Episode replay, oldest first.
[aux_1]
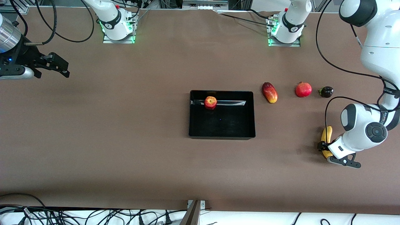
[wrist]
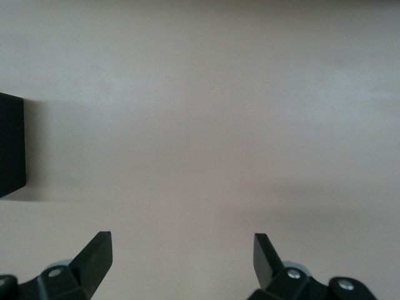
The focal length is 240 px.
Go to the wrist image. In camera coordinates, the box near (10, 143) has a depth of 54cm.
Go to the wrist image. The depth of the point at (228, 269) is 62cm.
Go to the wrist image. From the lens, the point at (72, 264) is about 12cm away.
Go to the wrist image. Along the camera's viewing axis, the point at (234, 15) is 55cm out.
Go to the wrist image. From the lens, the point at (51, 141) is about 59cm away.
